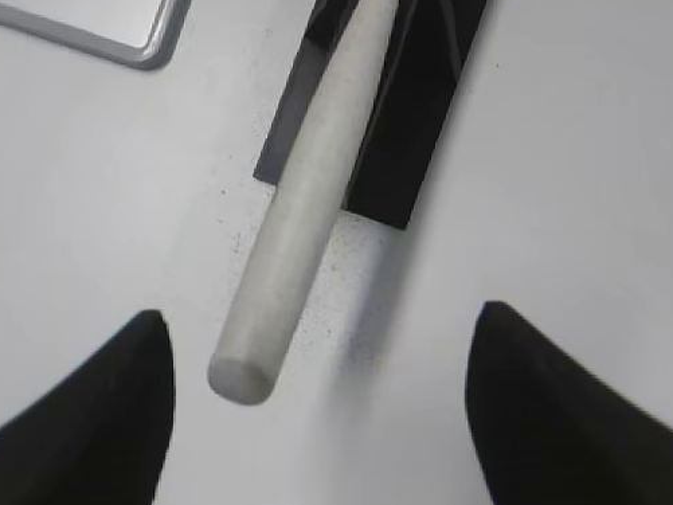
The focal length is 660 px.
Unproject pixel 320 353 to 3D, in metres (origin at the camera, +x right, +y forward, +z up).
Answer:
(-0.008, 0.318, -0.048)

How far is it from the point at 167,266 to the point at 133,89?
8.9cm

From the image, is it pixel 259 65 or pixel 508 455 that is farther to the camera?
pixel 259 65

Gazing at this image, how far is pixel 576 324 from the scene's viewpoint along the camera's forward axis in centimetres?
31.5

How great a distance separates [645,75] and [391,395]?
0.638 feet

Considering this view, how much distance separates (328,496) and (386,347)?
0.074m

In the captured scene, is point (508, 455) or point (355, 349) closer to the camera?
point (508, 455)

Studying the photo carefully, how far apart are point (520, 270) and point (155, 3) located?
21.9 cm

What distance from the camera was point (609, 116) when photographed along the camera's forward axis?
31.5 centimetres

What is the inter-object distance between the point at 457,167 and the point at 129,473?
0.247m

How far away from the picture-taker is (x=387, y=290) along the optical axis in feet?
1.041

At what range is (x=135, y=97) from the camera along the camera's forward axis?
321mm

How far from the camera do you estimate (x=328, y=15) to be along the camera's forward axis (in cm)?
29.7

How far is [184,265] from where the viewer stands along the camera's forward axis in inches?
12.57

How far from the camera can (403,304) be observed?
31.7cm

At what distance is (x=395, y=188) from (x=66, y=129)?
0.164 meters

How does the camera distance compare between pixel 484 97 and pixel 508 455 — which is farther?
pixel 484 97

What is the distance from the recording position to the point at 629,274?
315 millimetres

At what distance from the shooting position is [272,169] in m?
0.315

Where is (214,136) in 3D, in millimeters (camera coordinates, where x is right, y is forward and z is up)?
(-60, 320, 57)

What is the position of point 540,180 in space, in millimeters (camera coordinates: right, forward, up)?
(98, 316, 35)
